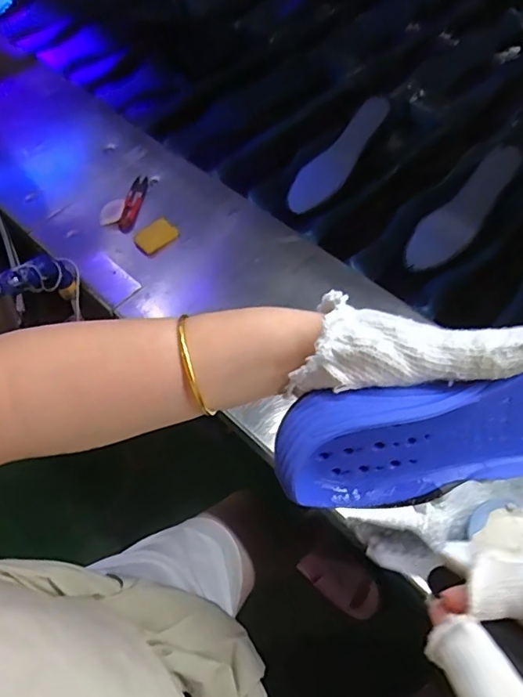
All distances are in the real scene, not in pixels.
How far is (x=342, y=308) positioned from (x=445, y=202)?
496mm

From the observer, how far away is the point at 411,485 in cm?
31.1

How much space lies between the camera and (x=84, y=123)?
2.702ft

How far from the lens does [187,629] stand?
0.40 m

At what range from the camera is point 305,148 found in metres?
0.83

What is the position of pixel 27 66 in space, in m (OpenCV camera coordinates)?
(-0.417, -0.501, 0.929)

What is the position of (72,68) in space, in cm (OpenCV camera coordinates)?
(-36.6, -54.2, 101.0)

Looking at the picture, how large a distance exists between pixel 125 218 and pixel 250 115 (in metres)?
0.37

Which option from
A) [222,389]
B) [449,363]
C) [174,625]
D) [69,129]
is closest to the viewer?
[449,363]

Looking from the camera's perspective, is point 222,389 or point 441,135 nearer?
point 222,389

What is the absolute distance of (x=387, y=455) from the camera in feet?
1.00

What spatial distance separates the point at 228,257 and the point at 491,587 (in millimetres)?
531

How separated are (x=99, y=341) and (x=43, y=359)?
0.03m

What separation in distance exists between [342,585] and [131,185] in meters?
0.85

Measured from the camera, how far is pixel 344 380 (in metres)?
0.28

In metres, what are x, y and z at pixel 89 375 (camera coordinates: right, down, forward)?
(-0.096, 0.015, 0.291)

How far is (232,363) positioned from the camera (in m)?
0.29

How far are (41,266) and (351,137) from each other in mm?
477

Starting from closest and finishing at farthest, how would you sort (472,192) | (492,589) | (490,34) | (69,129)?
(492,589), (472,192), (69,129), (490,34)

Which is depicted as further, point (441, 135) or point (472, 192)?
point (441, 135)

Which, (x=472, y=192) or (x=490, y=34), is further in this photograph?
(x=490, y=34)

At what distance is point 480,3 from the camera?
1.04 meters

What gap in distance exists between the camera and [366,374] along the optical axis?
27.4 centimetres
